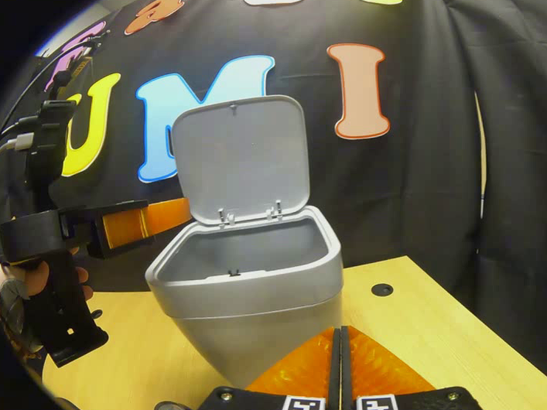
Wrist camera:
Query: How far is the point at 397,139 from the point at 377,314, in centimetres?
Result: Just about 47.9 centimetres.
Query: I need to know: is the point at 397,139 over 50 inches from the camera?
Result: nope
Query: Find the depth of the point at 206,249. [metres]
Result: Approximately 0.384 metres.
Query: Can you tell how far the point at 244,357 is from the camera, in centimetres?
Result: 23.1 centimetres.
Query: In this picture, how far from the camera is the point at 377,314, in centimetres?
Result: The point at 377,314 sits about 42.2 centimetres away.
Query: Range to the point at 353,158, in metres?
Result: Roughly 0.561 metres from the viewpoint.
